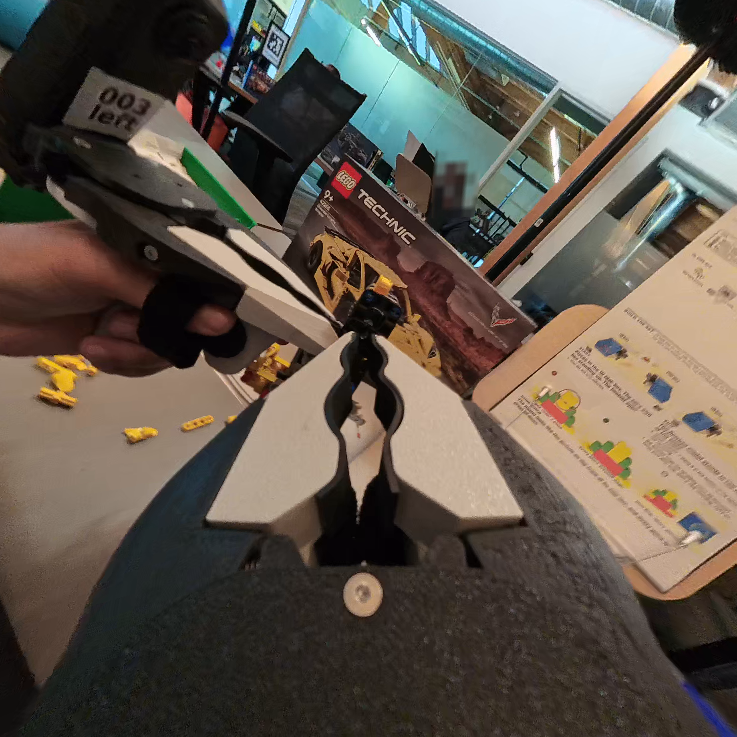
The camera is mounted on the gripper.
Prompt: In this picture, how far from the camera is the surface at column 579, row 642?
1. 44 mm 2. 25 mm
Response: 1

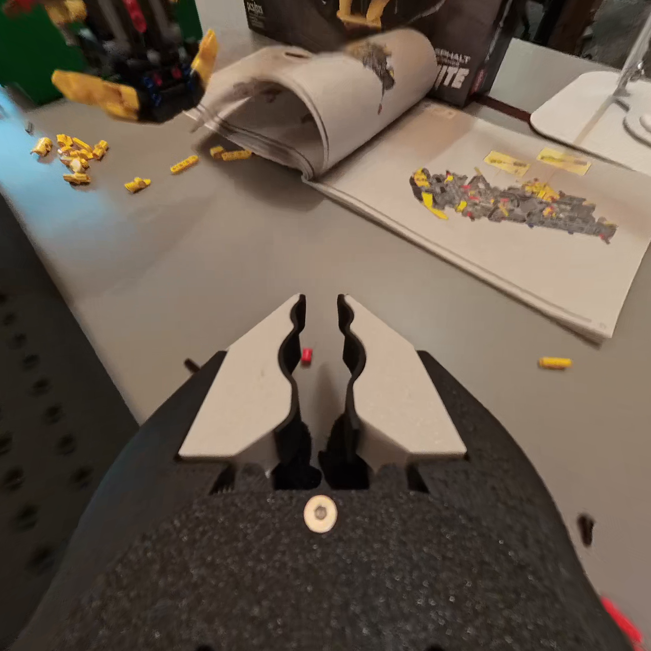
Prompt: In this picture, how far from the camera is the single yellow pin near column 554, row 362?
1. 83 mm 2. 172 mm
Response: 2

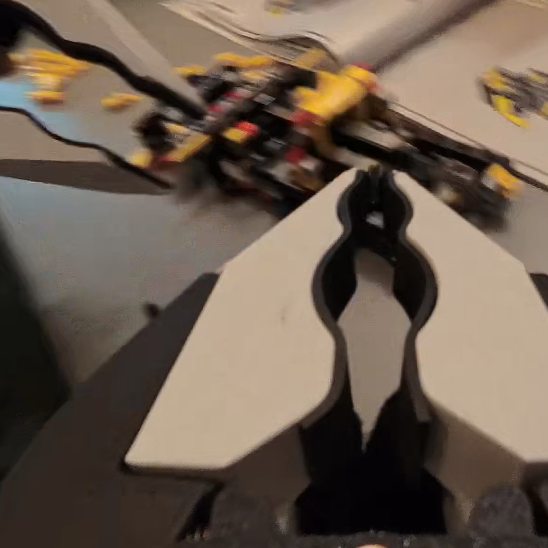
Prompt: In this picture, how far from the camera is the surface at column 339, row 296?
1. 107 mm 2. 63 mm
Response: 1

